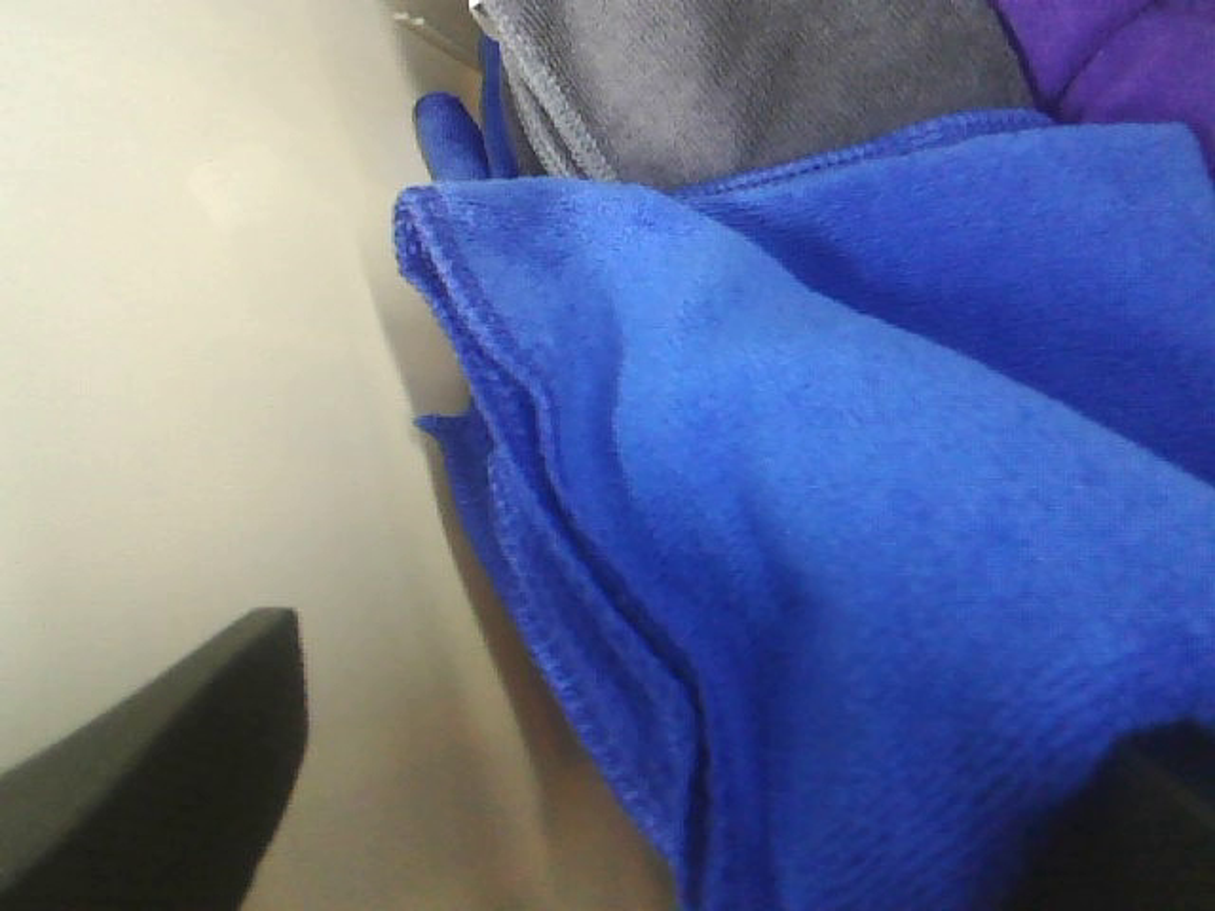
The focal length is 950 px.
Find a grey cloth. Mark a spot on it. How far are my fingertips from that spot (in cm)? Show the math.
Where the fingertips would meet: at (609, 669), depth ~ 12.0 cm
Grey cloth: at (762, 76), depth ~ 17.8 cm
Forward = object depth - fingertip depth = 17.8 - 12.0 = 5.8 cm
Right of the fingertips ~ 2.9 cm
Down from the fingertips ~ -9.6 cm
Total distance = sqrt(forward**2 + right**2 + down**2) = sqrt(5.8**2 + 2.9**2 + (-9.6)**2) = 11.6 cm
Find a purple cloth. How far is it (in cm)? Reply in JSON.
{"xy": [1119, 48], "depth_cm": 17.6}
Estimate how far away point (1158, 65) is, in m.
0.172
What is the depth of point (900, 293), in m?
0.160
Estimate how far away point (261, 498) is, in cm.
16.1
